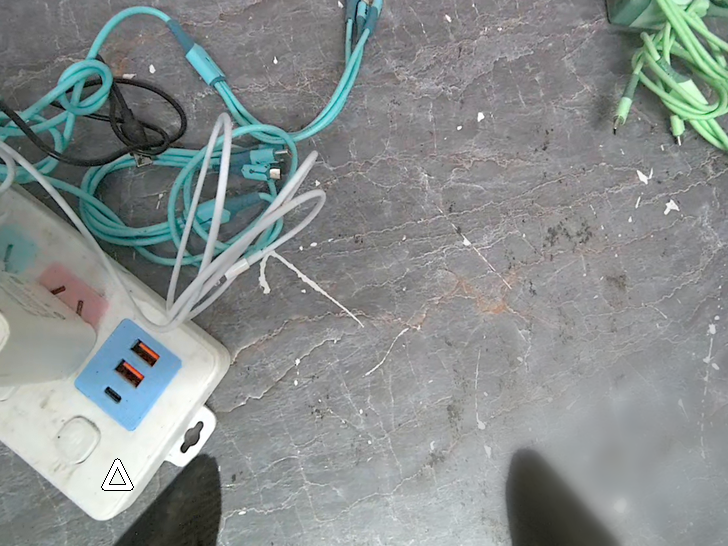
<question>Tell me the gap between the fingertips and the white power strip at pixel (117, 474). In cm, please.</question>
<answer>about 14.7cm</answer>
